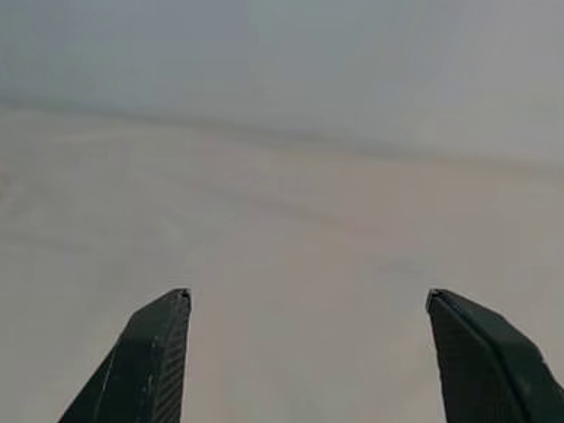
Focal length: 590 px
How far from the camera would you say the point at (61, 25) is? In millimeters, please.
795mm
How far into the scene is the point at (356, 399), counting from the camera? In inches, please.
18.4in
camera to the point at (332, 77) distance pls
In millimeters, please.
821mm
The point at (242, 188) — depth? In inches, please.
29.2in
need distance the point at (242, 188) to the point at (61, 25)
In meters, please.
0.339m
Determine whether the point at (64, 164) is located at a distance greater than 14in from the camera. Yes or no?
Yes
